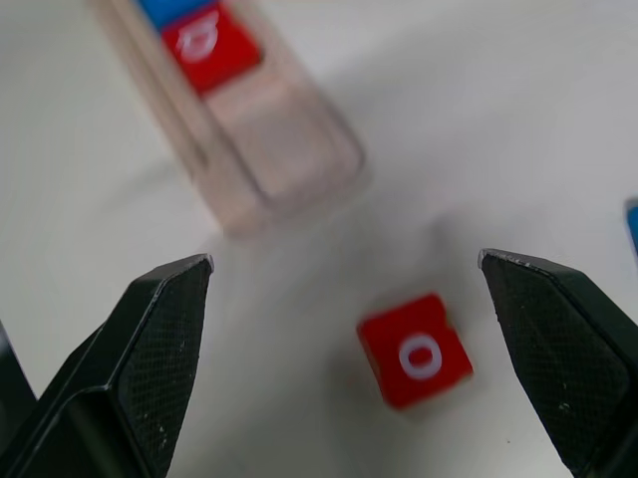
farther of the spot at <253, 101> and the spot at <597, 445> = The spot at <253, 101>.
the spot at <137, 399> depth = 61 mm.
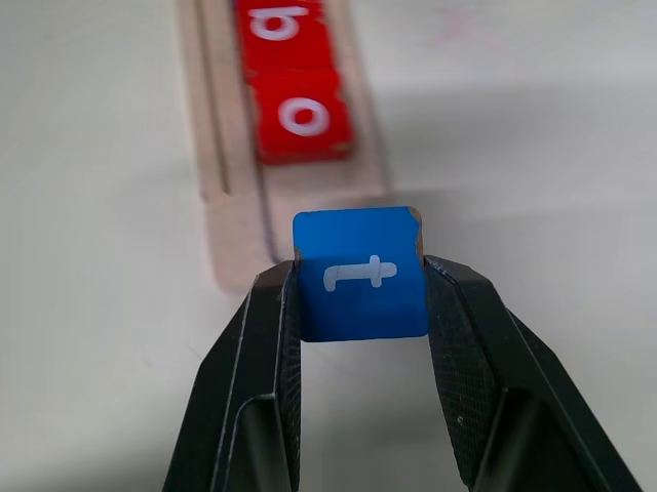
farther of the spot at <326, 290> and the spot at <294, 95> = The spot at <294, 95>.
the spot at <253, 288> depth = 80 mm.
